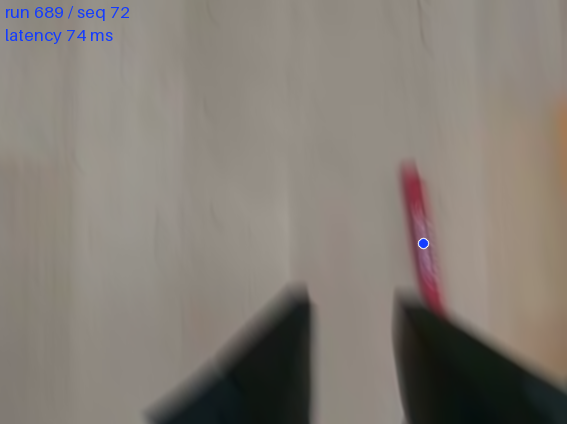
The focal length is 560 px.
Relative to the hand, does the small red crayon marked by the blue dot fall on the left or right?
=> right
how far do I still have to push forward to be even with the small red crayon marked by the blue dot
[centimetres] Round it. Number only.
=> 14
